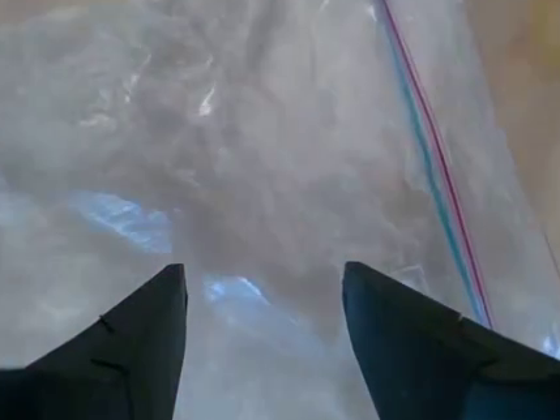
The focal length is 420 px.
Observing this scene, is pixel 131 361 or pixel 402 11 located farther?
pixel 402 11

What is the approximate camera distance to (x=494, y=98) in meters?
0.142

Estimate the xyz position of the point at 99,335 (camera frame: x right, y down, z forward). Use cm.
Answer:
(-2.9, 2.0, 6.5)

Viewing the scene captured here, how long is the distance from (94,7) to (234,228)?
8.0 centimetres

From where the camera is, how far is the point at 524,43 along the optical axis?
0.142 meters

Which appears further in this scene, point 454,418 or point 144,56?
point 144,56

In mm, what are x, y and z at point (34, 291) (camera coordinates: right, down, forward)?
(-79, 26, 128)

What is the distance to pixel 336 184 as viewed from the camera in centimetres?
13.8

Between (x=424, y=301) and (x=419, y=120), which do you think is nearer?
(x=424, y=301)

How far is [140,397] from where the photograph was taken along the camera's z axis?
0.061 m

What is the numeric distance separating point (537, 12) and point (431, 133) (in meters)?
0.049

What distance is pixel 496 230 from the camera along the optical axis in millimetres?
146

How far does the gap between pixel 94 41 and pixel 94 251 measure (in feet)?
0.212

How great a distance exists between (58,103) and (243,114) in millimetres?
57

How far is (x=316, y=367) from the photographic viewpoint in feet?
0.467

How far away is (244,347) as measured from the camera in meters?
0.139

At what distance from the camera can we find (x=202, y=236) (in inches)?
5.26
